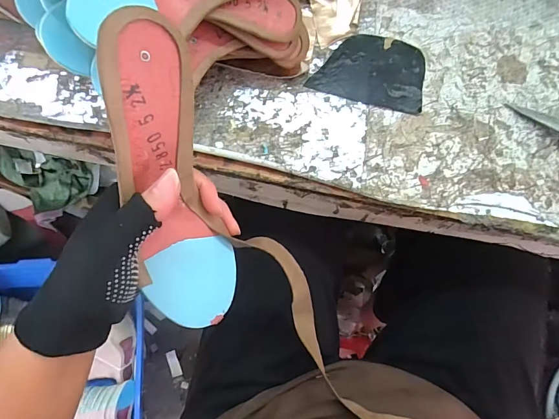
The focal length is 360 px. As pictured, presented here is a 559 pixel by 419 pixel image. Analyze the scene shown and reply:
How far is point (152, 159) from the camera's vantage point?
0.214 metres

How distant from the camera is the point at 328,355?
45.7 centimetres

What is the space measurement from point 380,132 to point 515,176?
0.137 m

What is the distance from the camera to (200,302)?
0.267m

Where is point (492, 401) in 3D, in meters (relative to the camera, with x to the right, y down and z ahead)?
(0.246, 0.221, 0.412)

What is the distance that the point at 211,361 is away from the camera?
441mm

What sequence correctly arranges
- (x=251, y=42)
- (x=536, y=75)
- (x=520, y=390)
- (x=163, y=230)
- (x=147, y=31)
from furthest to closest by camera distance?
(x=520, y=390), (x=536, y=75), (x=251, y=42), (x=163, y=230), (x=147, y=31)

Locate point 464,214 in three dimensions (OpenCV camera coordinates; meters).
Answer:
(0.176, 0.005, 0.340)

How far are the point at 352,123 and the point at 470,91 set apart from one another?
0.418 ft

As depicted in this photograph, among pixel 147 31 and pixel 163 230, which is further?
pixel 163 230

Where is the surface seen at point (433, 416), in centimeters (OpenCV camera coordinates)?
(16.6, 22.3, 38.6)

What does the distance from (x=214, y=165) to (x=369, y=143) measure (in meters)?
0.154

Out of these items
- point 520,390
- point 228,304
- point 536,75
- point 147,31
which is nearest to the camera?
point 147,31

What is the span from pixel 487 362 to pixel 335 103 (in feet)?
1.159

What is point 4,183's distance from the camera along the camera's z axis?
0.788 meters

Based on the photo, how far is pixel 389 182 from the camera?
1.126 feet

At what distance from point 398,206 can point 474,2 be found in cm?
24.8

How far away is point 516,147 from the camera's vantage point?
0.354m

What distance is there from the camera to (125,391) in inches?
36.46

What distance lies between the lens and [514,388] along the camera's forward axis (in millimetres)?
413

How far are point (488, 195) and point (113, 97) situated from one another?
12.87 inches

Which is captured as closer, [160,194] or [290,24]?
[160,194]

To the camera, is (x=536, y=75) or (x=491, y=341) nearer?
(x=536, y=75)
